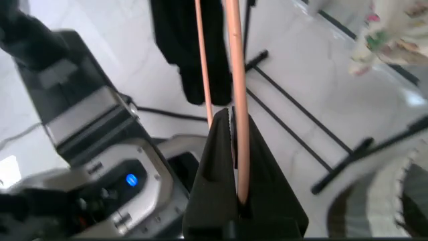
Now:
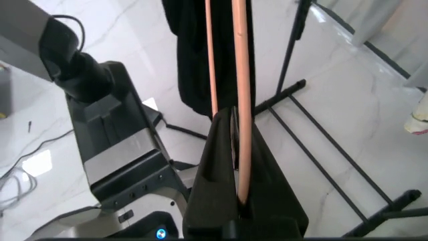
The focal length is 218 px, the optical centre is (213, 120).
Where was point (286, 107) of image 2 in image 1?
[252, 78]
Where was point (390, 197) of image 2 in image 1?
[350, 147]
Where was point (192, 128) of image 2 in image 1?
[163, 107]
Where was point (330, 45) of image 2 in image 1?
[288, 17]
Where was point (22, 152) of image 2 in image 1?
out of view
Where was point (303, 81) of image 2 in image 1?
[266, 52]
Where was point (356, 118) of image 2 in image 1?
[316, 82]
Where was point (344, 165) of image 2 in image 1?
[308, 124]
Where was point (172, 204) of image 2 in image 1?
[139, 151]
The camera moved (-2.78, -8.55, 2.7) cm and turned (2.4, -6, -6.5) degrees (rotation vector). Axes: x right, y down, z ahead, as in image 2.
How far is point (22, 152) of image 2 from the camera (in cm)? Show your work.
Match in image 1: out of view, so can't triangulate
Estimated depth ≈ 127.0 cm
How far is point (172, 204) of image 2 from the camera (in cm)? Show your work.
Match in image 1: (139, 151)
Lens distortion: small
Corrected for the turn = (139, 151) rotated by (-2.4, 6, 6.5) degrees = (160, 152)
Parallax in y = 152 − 204 = -52 px
Pixels from centre = 152 − 120 = 32 px
Depth = (focal length × move down − pixels from centre × move ahead) / parallax = (218 × (-8.55) − 32 × 2.7) / (-52) = (-1863.9 − 86.4) / (-52) = -1950.3 / (-52) = 37.5 cm
